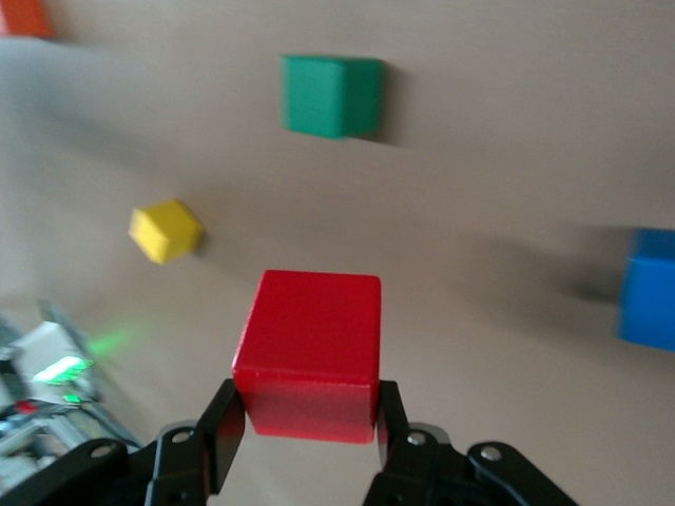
Estimate the camera's range to pixel (465,198). Measure in centimetres. Digits only. -> 28
Camera distance of pixel (245,260) (centimetres)? Digits only. -> 45
Is the gap between the camera and pixel (362,194) smaller than 20 centimetres? -> no
